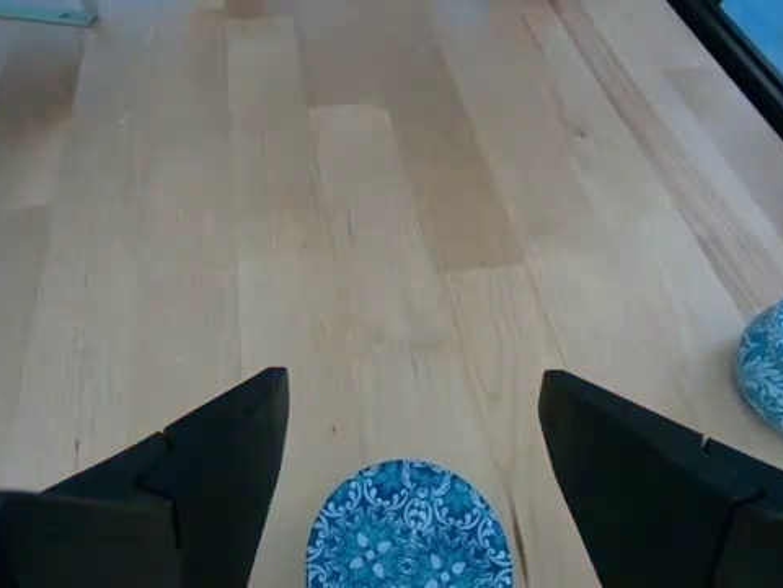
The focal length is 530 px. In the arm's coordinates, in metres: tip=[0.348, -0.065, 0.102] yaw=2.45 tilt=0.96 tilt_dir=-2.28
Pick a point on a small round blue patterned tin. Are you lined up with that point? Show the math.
Small round blue patterned tin: pixel (408, 533)
Going straight down, the gripper lands at: (389, 488)
Gap right in the picture ~ 0.005 m
Gap up in the picture ~ -0.013 m
Picture right, in the arm's axes = (cos(yaw), sin(yaw)) = (cos(2.45), sin(2.45)) = (-0.770, 0.638)
Picture up, in the arm's axes = (-sin(yaw), cos(yaw)) = (-0.638, -0.770)
Move = gap right * picture right + gap up * picture up = 0.005 * (-0.770, 0.638) + (-0.013) * (-0.638, -0.770) = (0.004, 0.013) m
New position = tip + move = (0.348, -0.065) + (0.004, 0.013) = (0.352, -0.052) m
Length of the move = sqrt(0.004**2 + 0.013**2) = 0.014 m
Lined up (within 0.02 m)? 0.014 < 0.02, so yes
